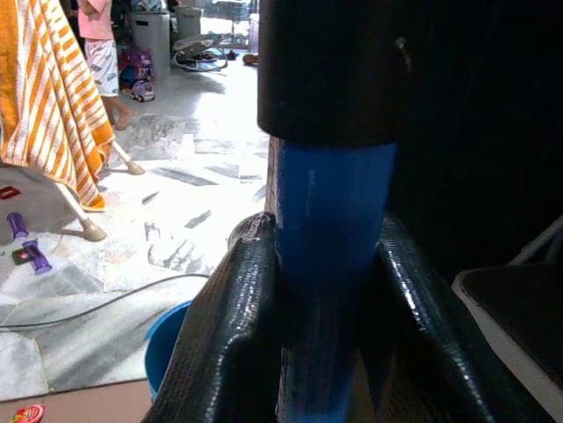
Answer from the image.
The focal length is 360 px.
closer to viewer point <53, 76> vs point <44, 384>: point <44, 384>
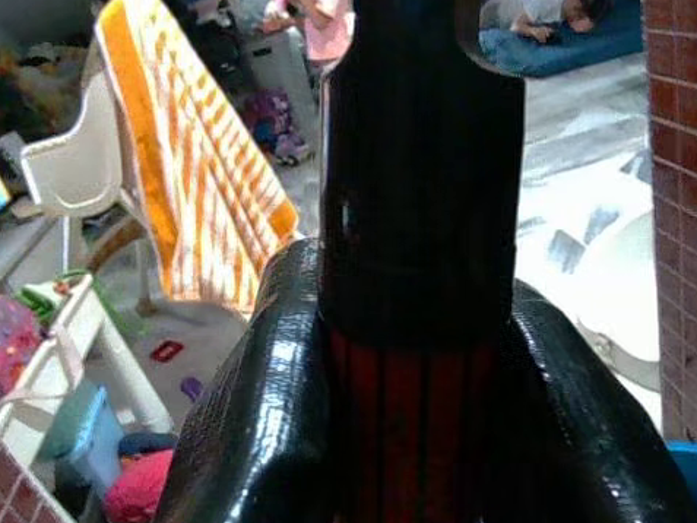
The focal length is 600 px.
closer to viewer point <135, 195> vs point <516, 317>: point <516, 317>
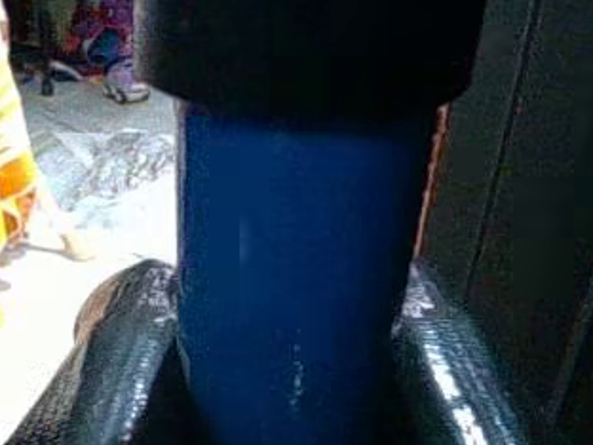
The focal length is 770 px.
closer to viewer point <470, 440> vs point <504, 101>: point <470, 440>
